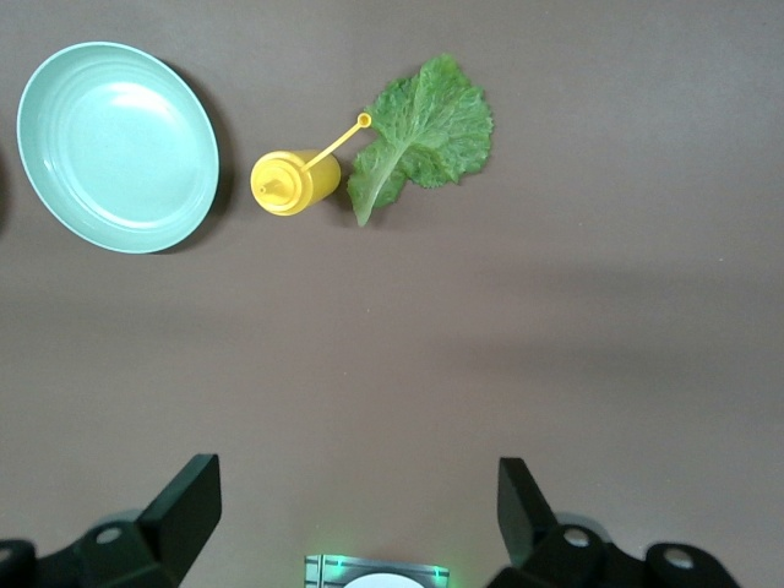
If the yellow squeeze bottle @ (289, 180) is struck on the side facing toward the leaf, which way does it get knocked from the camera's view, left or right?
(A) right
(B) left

B

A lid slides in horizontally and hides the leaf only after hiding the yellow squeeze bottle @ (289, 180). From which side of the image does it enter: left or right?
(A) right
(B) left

B

